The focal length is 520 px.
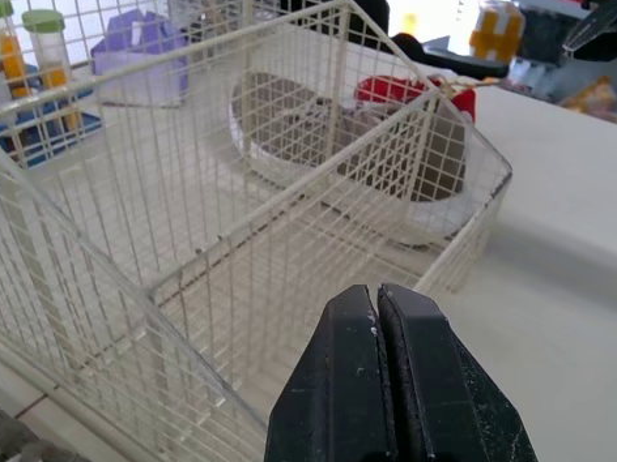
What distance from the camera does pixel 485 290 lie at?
1.323ft

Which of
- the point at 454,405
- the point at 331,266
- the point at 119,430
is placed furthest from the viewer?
the point at 331,266

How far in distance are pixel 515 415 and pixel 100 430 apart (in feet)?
0.90

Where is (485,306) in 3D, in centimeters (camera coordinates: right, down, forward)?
(13.7, 5.8, 39.0)

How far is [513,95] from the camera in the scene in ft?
2.41

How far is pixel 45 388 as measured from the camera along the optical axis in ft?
0.99

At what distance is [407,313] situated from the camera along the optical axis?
7.7 centimetres

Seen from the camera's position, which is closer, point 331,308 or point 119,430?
point 331,308

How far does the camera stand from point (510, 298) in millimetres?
399

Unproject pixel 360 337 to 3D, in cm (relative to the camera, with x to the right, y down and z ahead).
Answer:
(0.8, 1.5, 7.3)

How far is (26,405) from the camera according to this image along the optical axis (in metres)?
0.29

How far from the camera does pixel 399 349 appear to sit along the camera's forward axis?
0.07 metres

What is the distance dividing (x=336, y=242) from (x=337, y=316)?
346mm

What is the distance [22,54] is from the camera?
1.616 feet

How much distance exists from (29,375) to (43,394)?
17 millimetres

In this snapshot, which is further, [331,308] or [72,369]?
[72,369]

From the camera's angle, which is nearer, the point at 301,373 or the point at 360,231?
the point at 301,373

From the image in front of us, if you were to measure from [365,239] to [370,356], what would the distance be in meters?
0.36

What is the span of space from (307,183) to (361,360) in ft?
0.62

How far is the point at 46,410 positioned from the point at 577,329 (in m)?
0.36

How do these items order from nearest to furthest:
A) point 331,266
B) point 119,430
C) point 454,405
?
point 454,405 → point 119,430 → point 331,266

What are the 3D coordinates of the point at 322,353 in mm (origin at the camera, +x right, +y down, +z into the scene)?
(2, 17, 73)

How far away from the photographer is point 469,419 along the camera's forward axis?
6.0 centimetres
